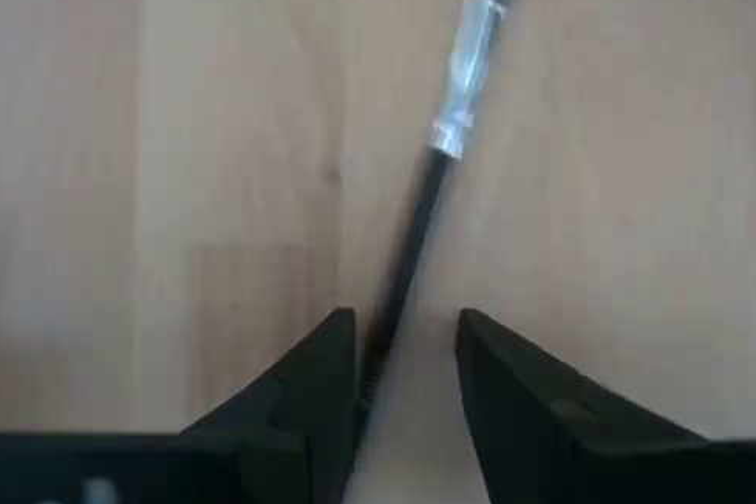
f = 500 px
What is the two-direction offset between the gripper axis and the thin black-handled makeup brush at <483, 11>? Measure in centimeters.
Move the gripper 1.6 cm to the right and 6.7 cm up.
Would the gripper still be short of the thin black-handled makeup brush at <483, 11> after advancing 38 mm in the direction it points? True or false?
False.
